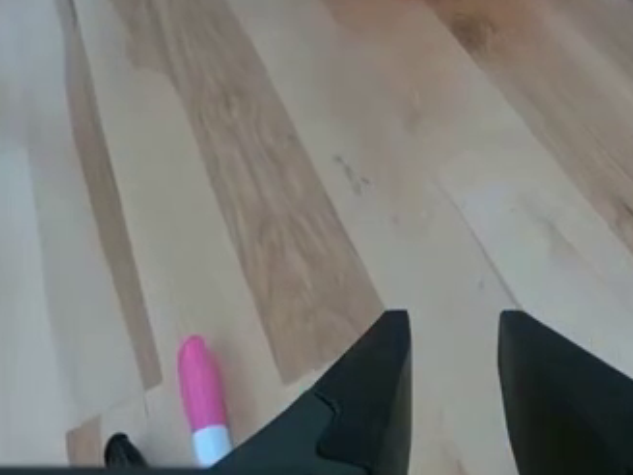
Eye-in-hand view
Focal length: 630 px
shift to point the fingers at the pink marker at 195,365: 8.4 cm left / 7.5 cm down
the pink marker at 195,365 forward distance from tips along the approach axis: 10.3 cm
